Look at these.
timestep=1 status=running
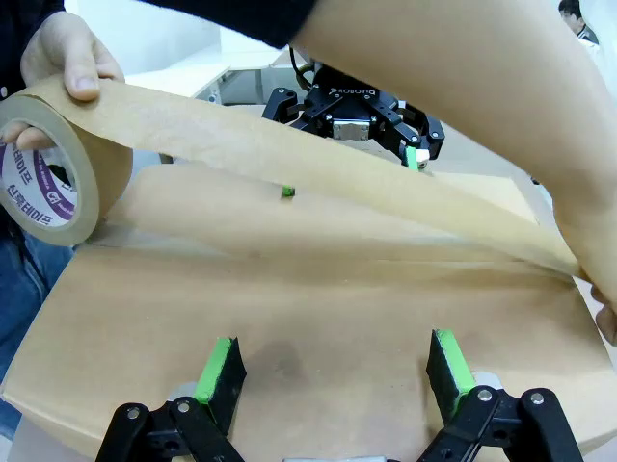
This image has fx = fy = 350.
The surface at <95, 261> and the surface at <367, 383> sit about 19 centimetres from each other.
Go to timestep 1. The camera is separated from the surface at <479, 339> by 16 centimetres.
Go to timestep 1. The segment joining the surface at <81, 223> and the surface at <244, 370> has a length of 15 centimetres.
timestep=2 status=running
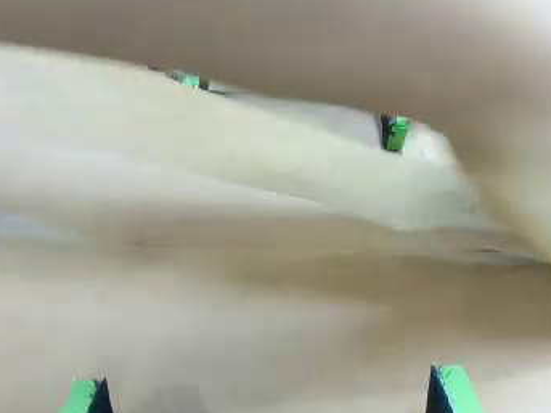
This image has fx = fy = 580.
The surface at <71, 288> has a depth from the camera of 19 centimetres.
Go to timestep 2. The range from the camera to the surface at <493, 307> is 19 centimetres.
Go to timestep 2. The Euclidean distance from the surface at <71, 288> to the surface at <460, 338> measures 13 centimetres.
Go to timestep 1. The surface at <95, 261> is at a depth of 21 centimetres.
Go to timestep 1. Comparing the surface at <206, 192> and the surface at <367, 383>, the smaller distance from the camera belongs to the surface at <367, 383>.
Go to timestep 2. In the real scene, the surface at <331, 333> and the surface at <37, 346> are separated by 9 centimetres, point to point.
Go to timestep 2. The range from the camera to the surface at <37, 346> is 16 centimetres.
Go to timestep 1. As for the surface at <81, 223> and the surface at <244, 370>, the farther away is the surface at <81, 223>.
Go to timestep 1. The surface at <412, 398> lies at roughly 14 centimetres from the camera.
